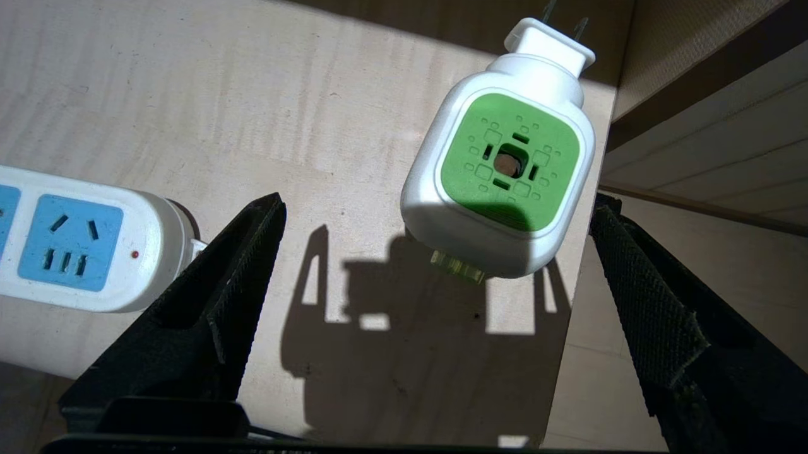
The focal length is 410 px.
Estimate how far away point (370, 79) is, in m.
0.19
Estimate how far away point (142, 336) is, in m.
0.07
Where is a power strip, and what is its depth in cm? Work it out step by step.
Pixel: (99, 244)
Edges: (83, 309), (106, 185)
Apparent size = sqrt((106 - 83)^2 + (309 - 185)^2) = 126 px
Real size: about 5.0 cm
Distance from the camera = focal length * real size / apparent size = 410 * 5.0 / 126 = 16.3 cm
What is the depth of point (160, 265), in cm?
16.9
